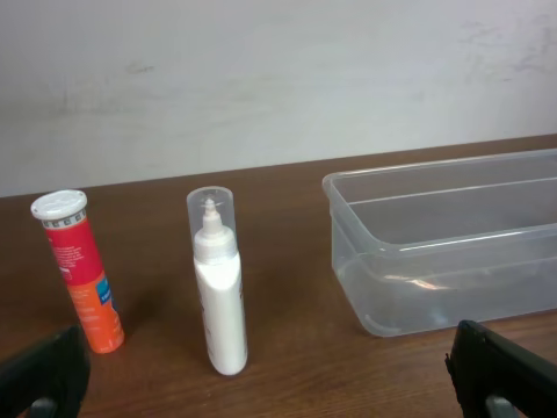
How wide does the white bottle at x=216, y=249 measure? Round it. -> 3 cm
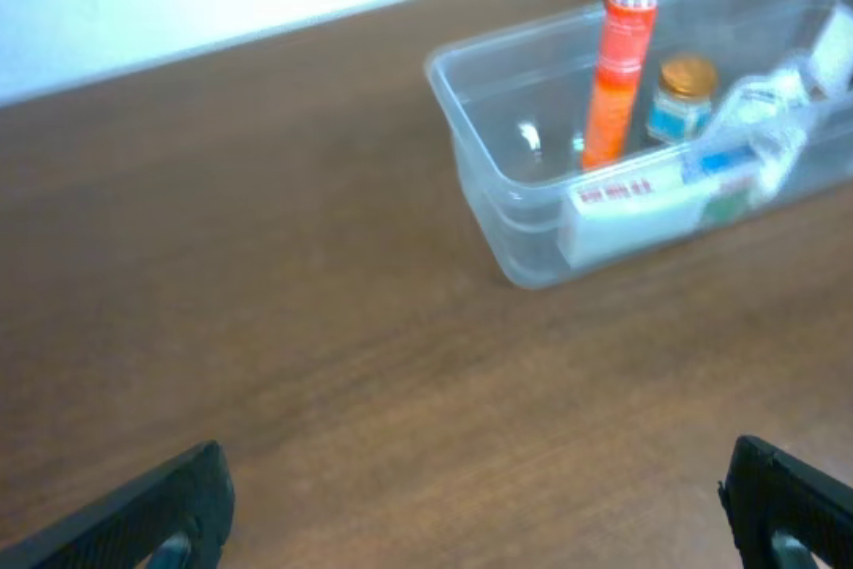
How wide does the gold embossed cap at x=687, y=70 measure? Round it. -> 4 cm
